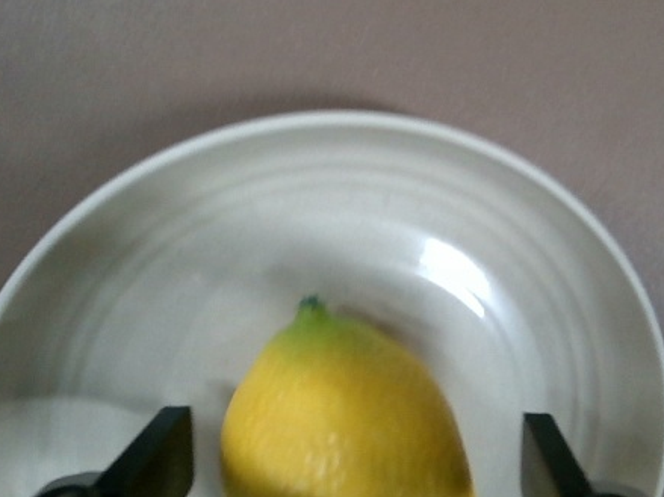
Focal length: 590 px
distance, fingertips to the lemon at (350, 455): 4.6 centimetres.
